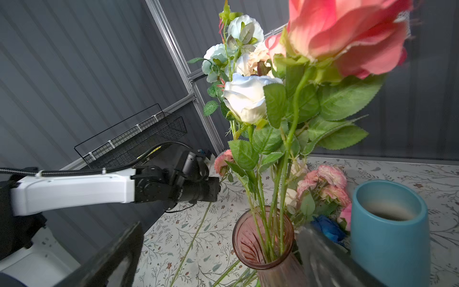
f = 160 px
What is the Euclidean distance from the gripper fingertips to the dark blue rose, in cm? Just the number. 38.5
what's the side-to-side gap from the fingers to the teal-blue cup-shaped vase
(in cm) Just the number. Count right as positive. +25.7
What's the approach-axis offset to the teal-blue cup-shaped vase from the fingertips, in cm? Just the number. 12.0
